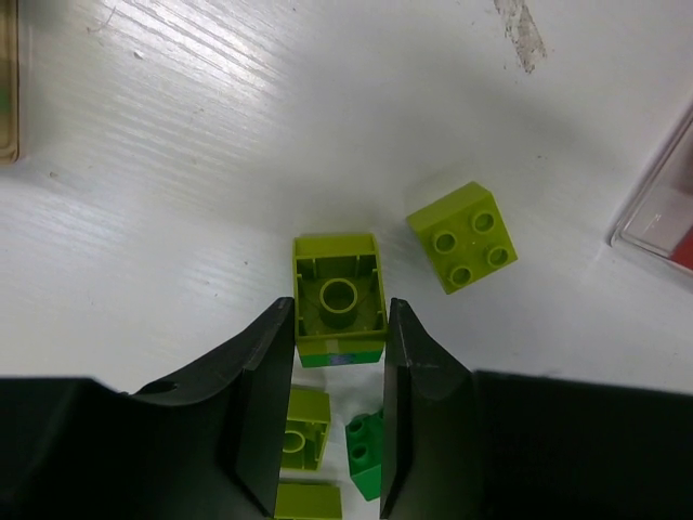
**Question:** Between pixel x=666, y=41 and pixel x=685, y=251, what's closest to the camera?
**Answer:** The nearer one is pixel x=666, y=41.

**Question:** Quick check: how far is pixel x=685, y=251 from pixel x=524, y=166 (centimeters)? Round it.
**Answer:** I get 9cm.

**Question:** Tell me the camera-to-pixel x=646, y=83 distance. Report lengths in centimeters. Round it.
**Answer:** That's 16cm.

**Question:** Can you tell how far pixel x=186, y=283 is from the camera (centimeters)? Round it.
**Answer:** The depth is 18cm.

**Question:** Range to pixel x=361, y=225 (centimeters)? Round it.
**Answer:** 18cm from the camera.

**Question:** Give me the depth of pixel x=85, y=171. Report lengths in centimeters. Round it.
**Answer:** It's 16cm away.

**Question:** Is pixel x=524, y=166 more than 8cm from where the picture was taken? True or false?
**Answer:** true

